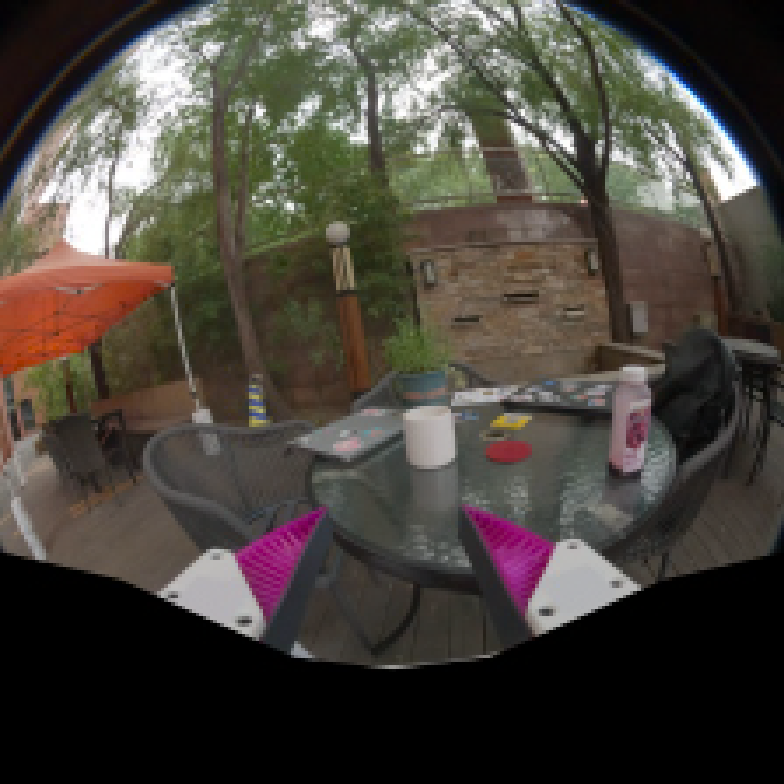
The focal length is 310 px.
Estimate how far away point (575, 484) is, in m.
0.387
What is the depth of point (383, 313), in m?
3.248
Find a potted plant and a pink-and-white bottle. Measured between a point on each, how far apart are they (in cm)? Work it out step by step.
Potted plant: pixel (418, 355), depth ≈ 85.9 cm
Pink-and-white bottle: pixel (631, 397), depth ≈ 34.8 cm
Difference across the image ≈ 30.3 cm
Depth difference = 85.9 - 34.8 = 51.1 cm
Straight-line distance = sqrt(difference across the image^2 + depth difference^2) = sqrt(30.3^2 + 51.1^2) = 59.4 cm
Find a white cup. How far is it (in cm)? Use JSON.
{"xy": [428, 432], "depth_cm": 52.7}
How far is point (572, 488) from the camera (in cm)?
38.1
